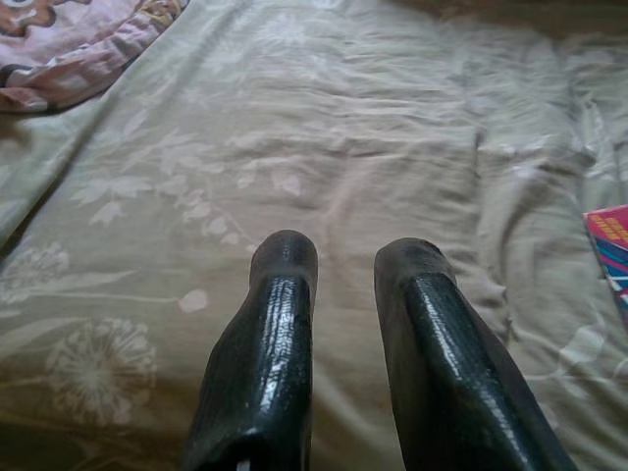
Q1. Is the spot at (34,136) in front of the spot at (166,320), as seen from the camera? (yes/no)
A1. No

Q2. What's the 3D distance the spot at (166,320) to the spot at (543,287)?
A2. Somewhere around 30.7 cm.

Q3. Find the distance between the spot at (574,323) and the camera.
A3. Estimated at 30.2 cm.

Q4. distance camera the spot at (497,63)
A4. Estimated at 52.2 cm.

Q5. Check whether the distance from the camera to the spot at (472,247) exceeds 20 cm. (yes/no)
A5. Yes

Q6. The spot at (543,287) is how far from the camera?
A6. Maybe 32.3 cm.

